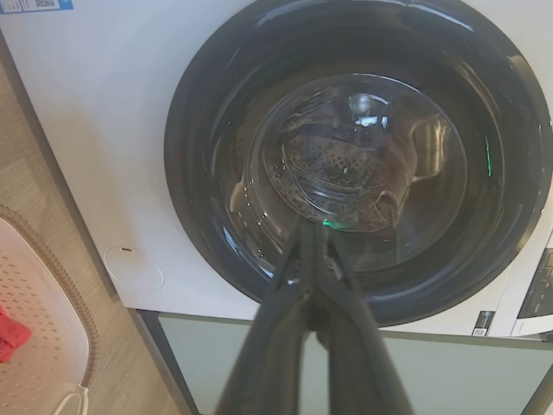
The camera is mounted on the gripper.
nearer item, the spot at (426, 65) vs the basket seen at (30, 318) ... spot at (426, 65)
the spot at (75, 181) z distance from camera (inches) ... 23.6
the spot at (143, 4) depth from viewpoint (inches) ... 16.2
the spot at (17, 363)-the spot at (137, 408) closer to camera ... spot at (17, 363)
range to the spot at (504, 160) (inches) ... 14.8
